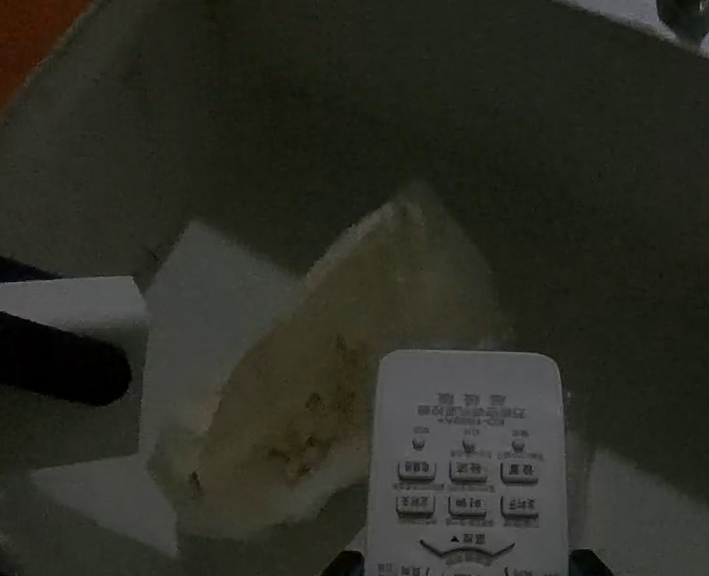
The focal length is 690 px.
Give the depth of pixel [298, 228] relative to the camera. 352 millimetres.
Give the depth of pixel [654, 10] relative to the camera. 326 millimetres.
Give the depth of pixel [688, 268] relative to the camera. 282 millimetres.
Give the depth of pixel [427, 158] relative to the camera. 345 millimetres.
Give the depth of pixel [470, 521] relative to the camera. 143 millimetres.
